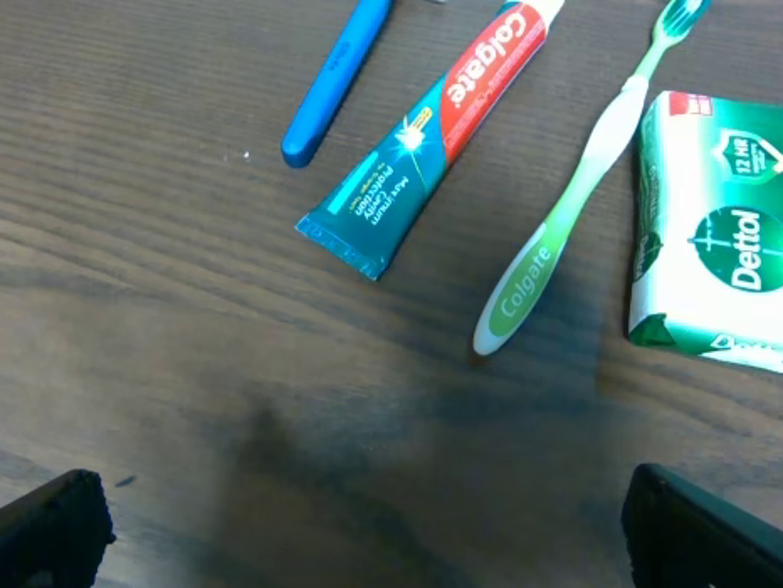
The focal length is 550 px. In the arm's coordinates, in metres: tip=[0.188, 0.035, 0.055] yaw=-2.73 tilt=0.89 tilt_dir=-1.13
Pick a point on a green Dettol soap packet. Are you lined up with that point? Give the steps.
Green Dettol soap packet: at (745, 271)
Going straight down, the gripper lands at: (354, 519)
Offset right in the image ≈ 0.110 m
Offset up in the image ≈ 0.063 m
Image right, in the arm's axes = (cos(yaw), sin(yaw)) = (cos(-2.73), sin(-2.73)) = (-0.916, -0.400)
Image up, in the arm's axes = (-sin(yaw), cos(yaw)) = (0.400, -0.916)
Move = offset right × image right + offset up × image up = 0.110 × (-0.916, -0.400) + 0.063 × (0.400, -0.916) = (-0.076, -0.102) m
Goal = tip + move = (0.188, 0.035) + (-0.076, -0.102) = (0.112, -0.067) m
Distance to move = √((-0.076)² + (-0.102)²) = 0.127 m
Lined up (within 0.02 m)? 0.127 ≥ 0.02, so no
